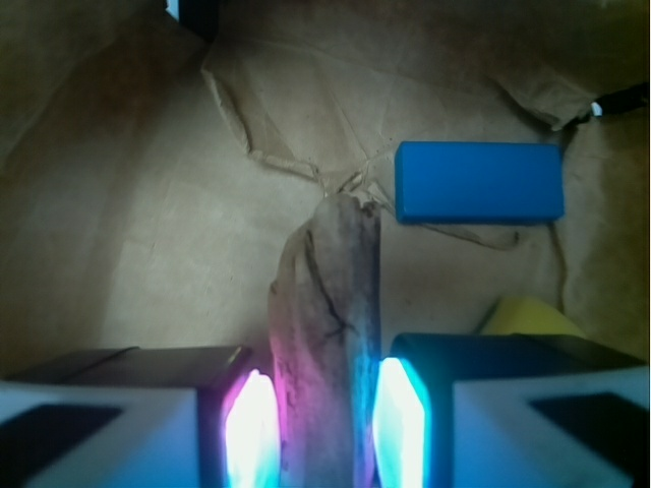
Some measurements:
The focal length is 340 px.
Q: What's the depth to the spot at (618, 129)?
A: Roughly 105 mm.
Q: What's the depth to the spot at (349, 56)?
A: Roughly 134 mm.
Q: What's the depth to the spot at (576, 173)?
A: Roughly 120 mm.
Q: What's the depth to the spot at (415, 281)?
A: Roughly 135 mm.
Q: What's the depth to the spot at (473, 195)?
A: Roughly 120 mm.
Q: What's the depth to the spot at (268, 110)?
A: Roughly 133 mm.
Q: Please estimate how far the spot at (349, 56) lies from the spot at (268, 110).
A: Best guess: 40 mm.
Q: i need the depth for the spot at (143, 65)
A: Somewhere near 126 mm.
